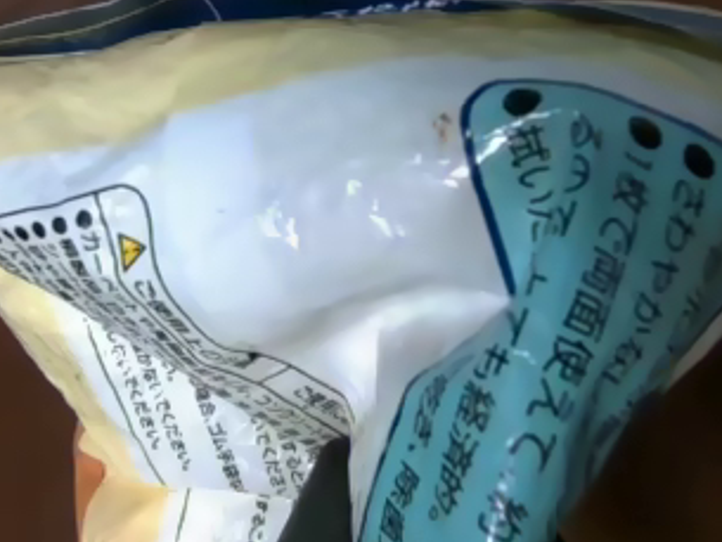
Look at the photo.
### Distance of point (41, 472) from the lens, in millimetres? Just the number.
418

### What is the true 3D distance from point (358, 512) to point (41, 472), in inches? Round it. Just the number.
15

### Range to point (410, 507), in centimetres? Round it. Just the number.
7

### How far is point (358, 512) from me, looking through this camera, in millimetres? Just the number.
73

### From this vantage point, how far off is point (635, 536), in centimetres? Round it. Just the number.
31

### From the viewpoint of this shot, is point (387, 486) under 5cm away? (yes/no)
No

